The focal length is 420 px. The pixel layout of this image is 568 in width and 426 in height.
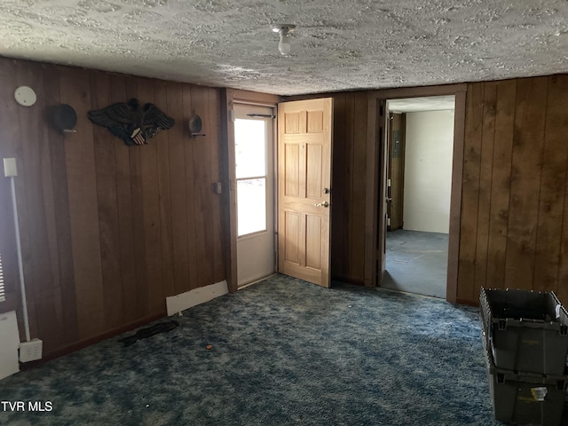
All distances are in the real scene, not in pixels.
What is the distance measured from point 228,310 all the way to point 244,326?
420 millimetres

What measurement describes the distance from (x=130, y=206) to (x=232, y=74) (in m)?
1.39

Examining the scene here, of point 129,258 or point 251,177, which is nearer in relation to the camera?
point 129,258

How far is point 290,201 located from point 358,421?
2902mm

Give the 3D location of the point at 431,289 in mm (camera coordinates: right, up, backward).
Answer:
(1624, -843, -4645)

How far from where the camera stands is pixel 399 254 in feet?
20.2

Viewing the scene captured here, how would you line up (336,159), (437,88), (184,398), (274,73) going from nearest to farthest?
1. (184,398)
2. (274,73)
3. (437,88)
4. (336,159)

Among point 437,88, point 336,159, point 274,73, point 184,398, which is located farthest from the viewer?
point 336,159

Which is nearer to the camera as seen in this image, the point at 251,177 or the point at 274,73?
the point at 274,73

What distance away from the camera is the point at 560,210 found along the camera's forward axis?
3646 mm

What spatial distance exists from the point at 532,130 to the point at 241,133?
283 centimetres

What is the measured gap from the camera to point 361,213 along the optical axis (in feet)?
15.6

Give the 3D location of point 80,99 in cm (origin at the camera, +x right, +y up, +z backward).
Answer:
(-152, 84, -315)

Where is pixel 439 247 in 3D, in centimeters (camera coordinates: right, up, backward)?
(242, -53, -656)

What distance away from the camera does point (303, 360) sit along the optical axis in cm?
312

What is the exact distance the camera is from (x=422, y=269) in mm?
5418

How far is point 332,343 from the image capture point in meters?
3.38

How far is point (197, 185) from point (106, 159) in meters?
0.98

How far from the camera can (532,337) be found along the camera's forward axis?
234cm

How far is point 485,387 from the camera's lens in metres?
2.75

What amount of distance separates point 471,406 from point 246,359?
1.53m

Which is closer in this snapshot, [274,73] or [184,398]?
[184,398]

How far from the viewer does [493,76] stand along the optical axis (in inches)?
142
